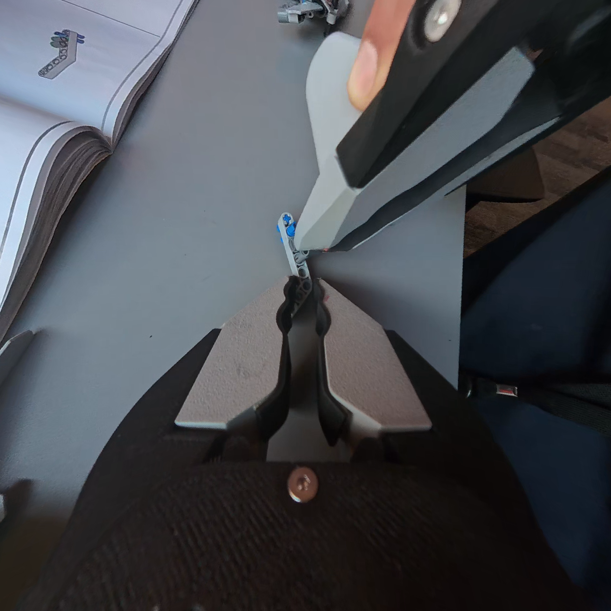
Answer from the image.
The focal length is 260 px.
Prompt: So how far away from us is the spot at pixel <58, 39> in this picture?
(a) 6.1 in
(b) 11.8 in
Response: (a)

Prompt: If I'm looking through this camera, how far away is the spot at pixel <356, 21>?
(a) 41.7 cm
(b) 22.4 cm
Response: (b)

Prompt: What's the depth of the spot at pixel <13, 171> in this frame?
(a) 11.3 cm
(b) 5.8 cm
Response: (a)

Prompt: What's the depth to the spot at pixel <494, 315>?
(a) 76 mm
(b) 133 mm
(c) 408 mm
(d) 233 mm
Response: (d)

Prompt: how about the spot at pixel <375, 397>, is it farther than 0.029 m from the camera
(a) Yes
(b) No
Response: (a)

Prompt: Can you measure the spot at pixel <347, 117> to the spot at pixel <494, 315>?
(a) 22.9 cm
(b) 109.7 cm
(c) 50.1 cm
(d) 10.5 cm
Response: (a)

